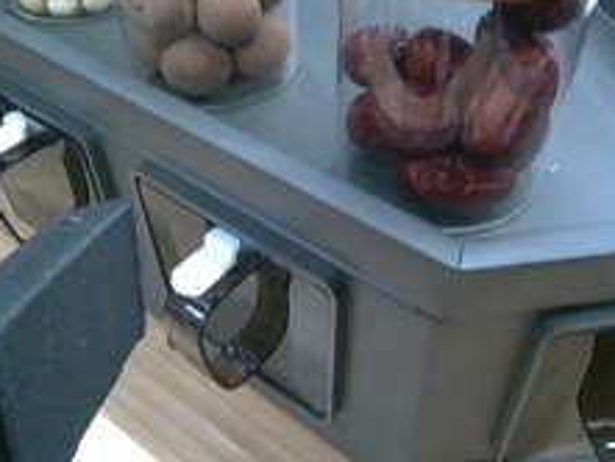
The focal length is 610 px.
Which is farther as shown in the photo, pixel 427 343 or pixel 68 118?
pixel 68 118

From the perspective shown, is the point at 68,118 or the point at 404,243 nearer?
the point at 404,243

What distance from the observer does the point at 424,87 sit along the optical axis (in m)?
0.13

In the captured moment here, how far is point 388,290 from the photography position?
140mm

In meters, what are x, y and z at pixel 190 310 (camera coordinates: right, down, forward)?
(-0.030, 0.021, 0.163)

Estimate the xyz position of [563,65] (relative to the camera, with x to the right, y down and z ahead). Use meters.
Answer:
(0.055, -0.035, 0.125)

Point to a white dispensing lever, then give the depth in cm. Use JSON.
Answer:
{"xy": [207, 265], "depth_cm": 16.5}

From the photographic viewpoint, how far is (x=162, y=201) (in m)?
0.18

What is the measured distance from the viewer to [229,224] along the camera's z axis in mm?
162

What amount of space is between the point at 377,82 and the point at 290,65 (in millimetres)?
73

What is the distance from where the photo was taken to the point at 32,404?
0.07 metres

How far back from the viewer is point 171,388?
24.1 centimetres

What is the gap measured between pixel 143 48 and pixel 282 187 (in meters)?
0.08

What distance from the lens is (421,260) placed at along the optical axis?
0.413 ft

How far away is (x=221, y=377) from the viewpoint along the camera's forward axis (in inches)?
7.37

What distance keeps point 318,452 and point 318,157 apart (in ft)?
0.36

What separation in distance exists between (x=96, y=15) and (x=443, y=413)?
19.1 centimetres
